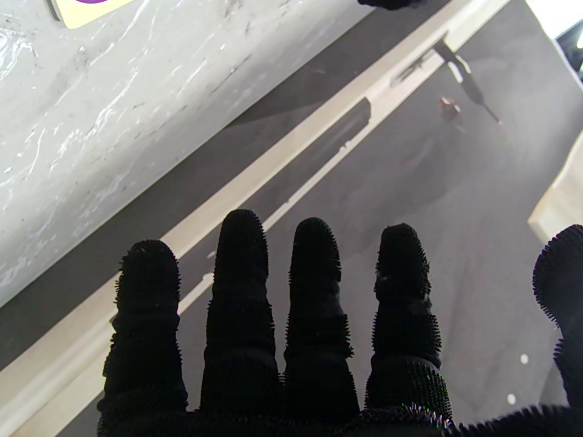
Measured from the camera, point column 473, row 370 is 63 cm away.
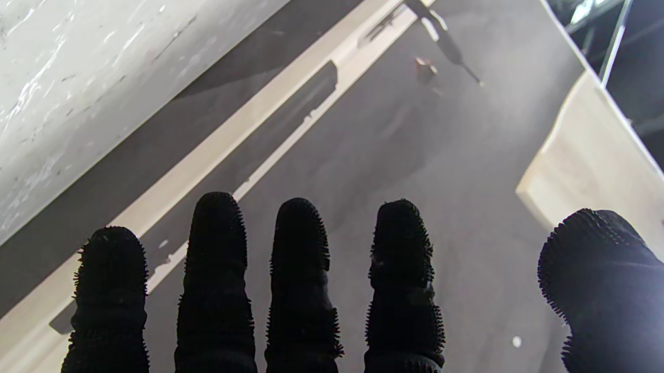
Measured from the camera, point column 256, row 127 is 61 cm away.
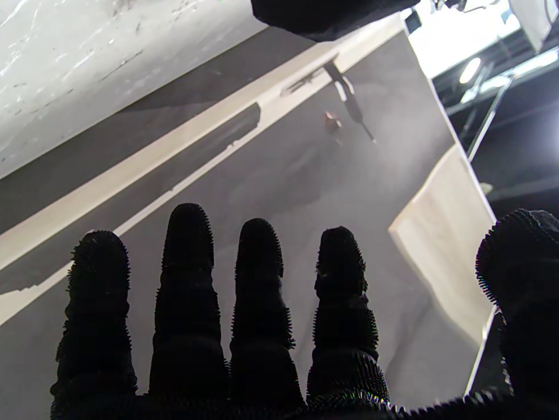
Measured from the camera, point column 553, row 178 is 332 cm away.
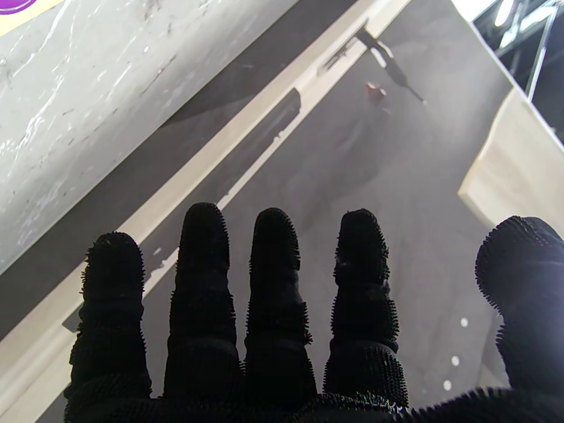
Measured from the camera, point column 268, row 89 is 68 cm away.
